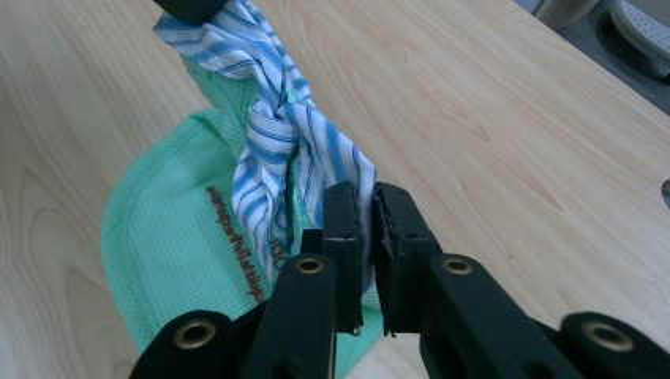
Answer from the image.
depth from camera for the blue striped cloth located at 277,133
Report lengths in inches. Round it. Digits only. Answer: 4
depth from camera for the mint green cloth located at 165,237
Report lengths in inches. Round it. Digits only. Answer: 8
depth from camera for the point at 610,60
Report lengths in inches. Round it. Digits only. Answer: 51
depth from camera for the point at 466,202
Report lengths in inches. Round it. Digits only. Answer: 9
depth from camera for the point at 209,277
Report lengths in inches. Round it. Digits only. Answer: 7
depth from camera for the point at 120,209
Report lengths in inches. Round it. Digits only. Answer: 8
